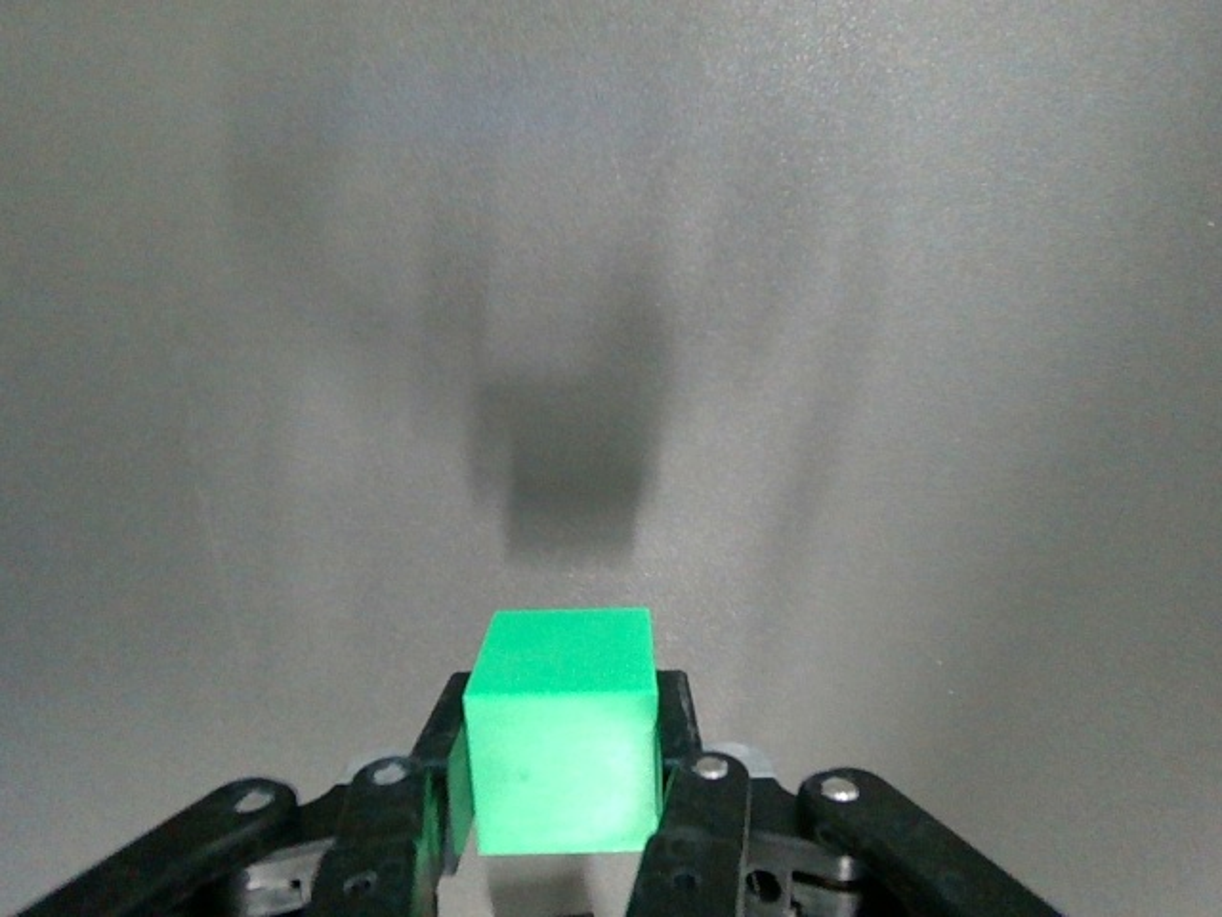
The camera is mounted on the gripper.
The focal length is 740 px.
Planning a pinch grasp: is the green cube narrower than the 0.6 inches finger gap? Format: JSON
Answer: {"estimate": false}
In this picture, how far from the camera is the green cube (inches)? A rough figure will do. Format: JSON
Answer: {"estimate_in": 5}
